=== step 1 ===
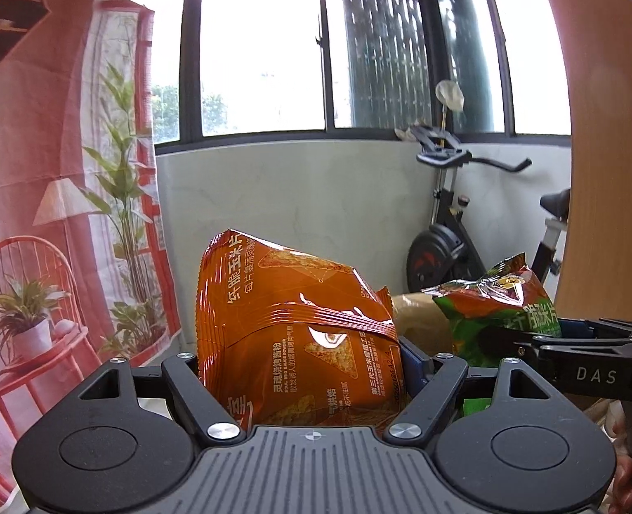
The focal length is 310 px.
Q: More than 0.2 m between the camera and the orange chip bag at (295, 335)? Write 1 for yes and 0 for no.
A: 0
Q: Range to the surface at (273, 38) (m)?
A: 1.38
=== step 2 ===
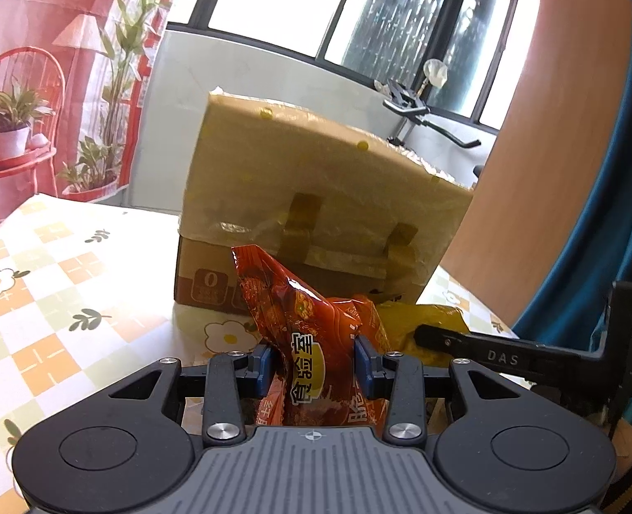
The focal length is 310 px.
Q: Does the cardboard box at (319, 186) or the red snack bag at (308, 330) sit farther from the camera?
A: cardboard box
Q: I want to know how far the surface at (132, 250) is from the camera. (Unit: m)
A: 0.36
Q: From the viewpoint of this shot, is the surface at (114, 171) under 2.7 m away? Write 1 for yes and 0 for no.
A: 1
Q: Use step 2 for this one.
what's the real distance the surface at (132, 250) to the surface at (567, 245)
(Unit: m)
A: 0.74
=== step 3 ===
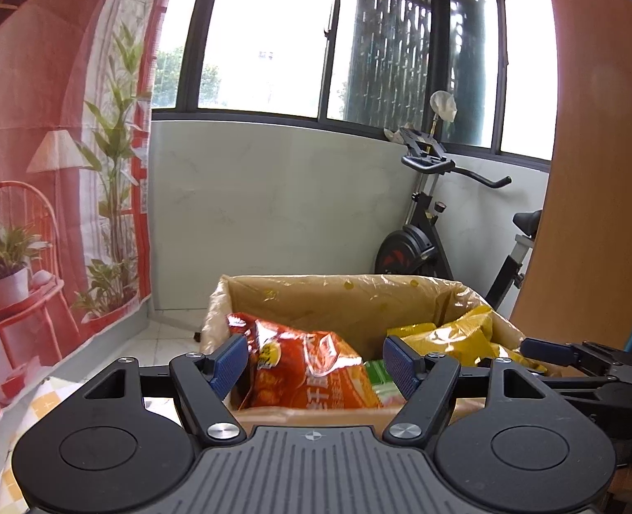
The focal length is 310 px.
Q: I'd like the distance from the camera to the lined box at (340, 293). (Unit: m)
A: 0.33
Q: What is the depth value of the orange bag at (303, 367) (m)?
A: 0.20
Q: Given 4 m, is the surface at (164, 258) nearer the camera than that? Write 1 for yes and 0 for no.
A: 1
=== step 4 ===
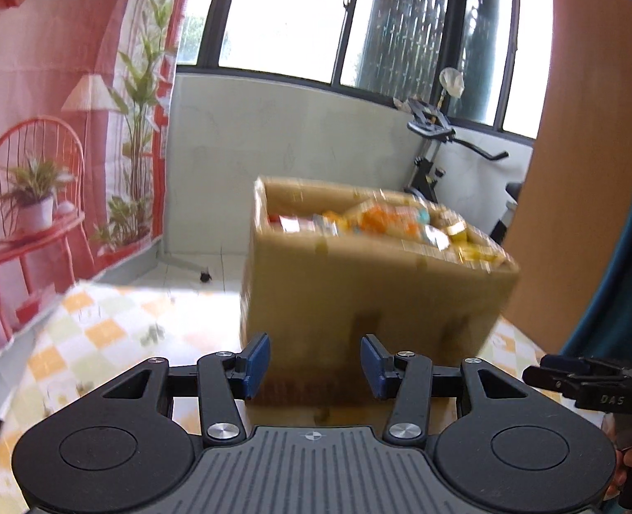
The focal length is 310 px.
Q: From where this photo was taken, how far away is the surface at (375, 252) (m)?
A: 0.25
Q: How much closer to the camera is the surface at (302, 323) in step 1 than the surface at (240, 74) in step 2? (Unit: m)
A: 1.26
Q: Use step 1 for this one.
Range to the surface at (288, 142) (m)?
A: 1.42
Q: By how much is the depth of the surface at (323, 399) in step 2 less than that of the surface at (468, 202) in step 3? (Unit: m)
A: 1.28
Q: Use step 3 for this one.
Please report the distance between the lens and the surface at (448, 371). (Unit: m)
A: 0.09
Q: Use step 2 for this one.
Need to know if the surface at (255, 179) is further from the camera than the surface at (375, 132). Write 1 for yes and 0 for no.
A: 0
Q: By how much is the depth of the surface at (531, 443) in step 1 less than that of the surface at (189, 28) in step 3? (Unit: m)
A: 1.16
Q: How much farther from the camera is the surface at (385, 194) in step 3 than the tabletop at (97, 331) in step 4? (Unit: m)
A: 1.36
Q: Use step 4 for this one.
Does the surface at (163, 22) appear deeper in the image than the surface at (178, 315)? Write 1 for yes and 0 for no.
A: 1
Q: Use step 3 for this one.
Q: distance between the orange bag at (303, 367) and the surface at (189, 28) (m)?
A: 1.78
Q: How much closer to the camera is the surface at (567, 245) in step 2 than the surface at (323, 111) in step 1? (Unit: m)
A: 1.10
